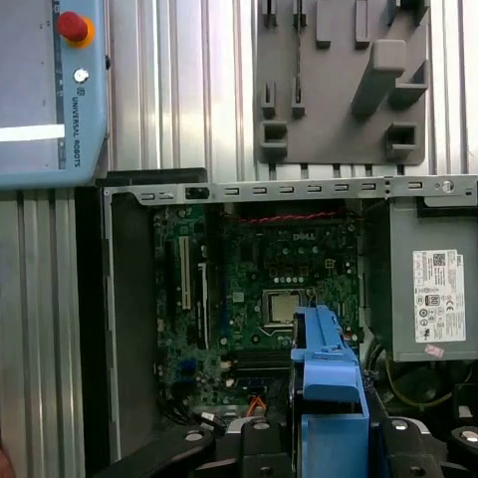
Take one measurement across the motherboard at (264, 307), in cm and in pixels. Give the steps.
Physical size ≈ 24.3 cm
Endpoints: (156, 309), (359, 306)
Size in pixels = √((359 - 156)² + (309 - 306)²) = 203 px
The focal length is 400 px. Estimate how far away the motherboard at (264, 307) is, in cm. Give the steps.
Distance = focal length × physical size / size in pixels = 400 × 24.3 / 203 = 47.9 cm
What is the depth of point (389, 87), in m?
0.390
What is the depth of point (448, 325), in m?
0.331
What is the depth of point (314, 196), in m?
0.316
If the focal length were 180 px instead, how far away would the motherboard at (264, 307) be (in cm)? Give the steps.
Distance = focal length × physical size / size in pixels = 180 × 24.3 / 203 = 21.5 cm
